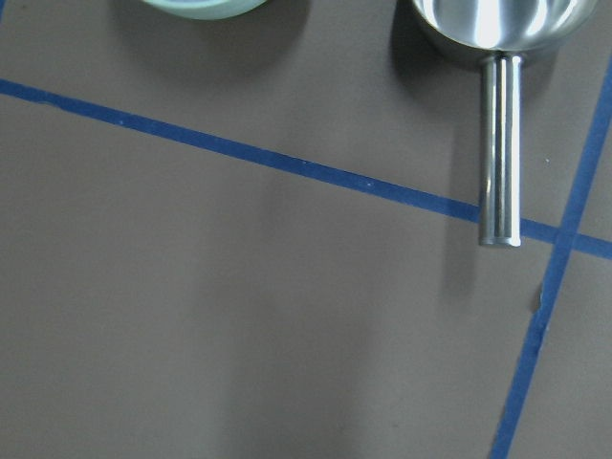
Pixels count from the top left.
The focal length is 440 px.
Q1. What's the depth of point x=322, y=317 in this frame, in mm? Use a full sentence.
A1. In camera coordinates, point x=322, y=317 has a depth of 278 millimetres.

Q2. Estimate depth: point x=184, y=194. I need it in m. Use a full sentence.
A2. Point x=184, y=194 appears at a camera distance of 0.29 metres.

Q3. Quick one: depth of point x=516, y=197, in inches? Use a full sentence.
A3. The distance from the camera to point x=516, y=197 is 8 inches.

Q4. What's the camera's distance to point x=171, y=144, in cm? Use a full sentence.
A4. The camera is separated from point x=171, y=144 by 29 centimetres.

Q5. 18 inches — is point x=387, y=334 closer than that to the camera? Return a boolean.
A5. true

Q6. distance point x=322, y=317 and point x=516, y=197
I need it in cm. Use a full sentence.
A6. The real-world distance between point x=322, y=317 and point x=516, y=197 is approximately 13 centimetres.

